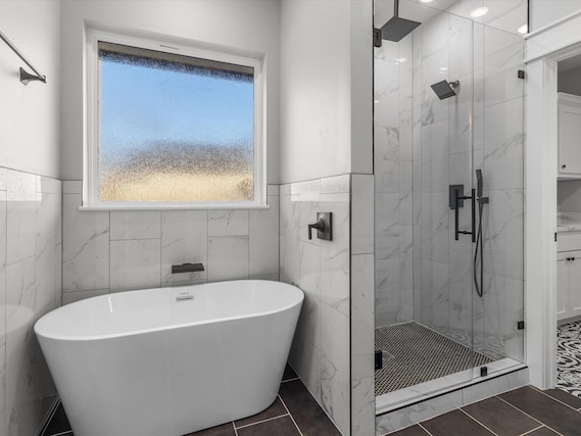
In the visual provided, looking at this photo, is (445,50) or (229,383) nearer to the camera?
(229,383)

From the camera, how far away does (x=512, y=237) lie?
2.11m

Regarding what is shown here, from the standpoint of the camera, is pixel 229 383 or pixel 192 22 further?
pixel 192 22

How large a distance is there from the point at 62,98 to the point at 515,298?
10.4 feet

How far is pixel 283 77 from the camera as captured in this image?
2.45 meters

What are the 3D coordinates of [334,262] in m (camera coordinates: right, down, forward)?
(0.23, 0.24, 1.72)

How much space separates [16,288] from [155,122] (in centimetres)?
140

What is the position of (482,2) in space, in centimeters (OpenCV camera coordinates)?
(130, -146, 218)

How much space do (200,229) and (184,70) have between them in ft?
3.97

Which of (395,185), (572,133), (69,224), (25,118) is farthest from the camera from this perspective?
(572,133)

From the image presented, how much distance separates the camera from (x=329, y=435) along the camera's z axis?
162 cm

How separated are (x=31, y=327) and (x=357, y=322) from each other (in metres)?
1.61

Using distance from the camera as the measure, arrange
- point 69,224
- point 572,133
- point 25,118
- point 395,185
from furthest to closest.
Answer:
point 572,133 → point 395,185 → point 69,224 → point 25,118

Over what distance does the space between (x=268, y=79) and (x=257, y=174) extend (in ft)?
2.40

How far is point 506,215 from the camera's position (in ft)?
6.95

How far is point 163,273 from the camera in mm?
2243

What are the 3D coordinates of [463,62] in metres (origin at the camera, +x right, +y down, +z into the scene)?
(1.19, -1.07, 2.21)

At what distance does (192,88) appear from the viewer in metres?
2.47

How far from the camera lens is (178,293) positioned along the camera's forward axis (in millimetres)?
2178

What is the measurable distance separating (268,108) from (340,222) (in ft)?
4.24

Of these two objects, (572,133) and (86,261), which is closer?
(86,261)

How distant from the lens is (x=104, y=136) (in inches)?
88.2

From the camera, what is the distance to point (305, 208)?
2054 mm
